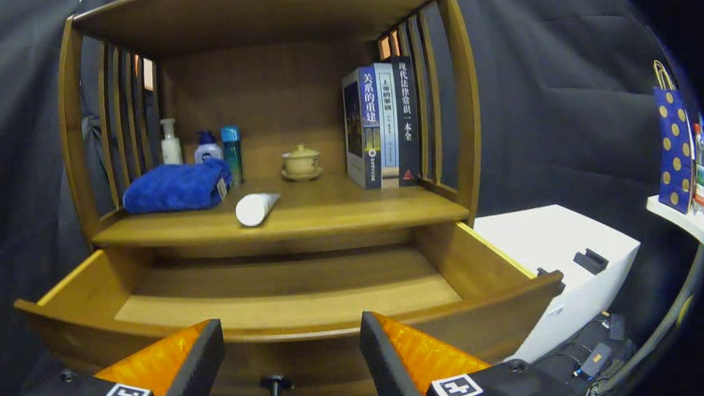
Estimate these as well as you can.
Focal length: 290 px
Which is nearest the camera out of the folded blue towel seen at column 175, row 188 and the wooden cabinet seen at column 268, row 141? The folded blue towel is nearer.
